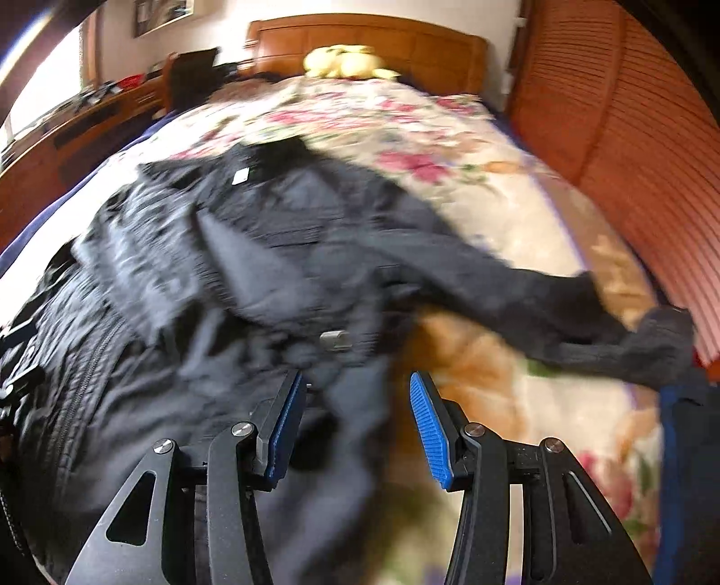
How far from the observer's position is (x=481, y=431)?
7.2 centimetres

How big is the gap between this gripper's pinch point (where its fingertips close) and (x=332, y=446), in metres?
0.05

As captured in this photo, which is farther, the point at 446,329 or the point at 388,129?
the point at 388,129

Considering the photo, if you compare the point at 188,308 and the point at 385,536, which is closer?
the point at 385,536

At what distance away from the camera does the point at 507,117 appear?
0.84 meters

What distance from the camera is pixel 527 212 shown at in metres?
0.29

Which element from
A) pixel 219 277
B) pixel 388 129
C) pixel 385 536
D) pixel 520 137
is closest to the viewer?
pixel 385 536

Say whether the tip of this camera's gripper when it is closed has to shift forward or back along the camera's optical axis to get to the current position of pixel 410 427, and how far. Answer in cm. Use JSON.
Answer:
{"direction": "forward", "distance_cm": 3.7}

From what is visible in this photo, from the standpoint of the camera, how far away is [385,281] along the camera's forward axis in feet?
0.73

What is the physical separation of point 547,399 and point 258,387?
0.21 meters

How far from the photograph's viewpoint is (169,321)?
0.583ft

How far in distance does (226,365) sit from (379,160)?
1.273ft

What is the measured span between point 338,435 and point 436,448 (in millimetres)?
92

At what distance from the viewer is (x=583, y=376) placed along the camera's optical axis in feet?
0.56

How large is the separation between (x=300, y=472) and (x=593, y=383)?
233 mm

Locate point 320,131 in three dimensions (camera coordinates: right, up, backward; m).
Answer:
(-0.082, 0.373, -0.518)

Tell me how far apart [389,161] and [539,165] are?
27.5 cm

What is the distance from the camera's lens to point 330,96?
824mm

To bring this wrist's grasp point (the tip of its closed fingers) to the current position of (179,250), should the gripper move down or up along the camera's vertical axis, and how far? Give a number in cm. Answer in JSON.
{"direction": "up", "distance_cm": 9.0}

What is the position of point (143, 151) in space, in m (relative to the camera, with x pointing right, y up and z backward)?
(-0.572, 0.407, -0.494)

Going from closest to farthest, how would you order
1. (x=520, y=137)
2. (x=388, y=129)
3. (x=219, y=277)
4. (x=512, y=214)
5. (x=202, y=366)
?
(x=202, y=366)
(x=219, y=277)
(x=512, y=214)
(x=388, y=129)
(x=520, y=137)

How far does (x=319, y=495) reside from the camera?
12.9 cm

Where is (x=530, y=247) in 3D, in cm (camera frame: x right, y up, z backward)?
(18.9, 6.3, -26.2)

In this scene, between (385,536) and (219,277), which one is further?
(219,277)

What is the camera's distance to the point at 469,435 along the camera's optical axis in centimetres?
7.1

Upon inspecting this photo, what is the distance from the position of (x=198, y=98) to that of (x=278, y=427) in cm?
145.7

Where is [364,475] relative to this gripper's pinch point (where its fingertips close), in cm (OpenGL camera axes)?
(0.2, -6.0, -0.9)
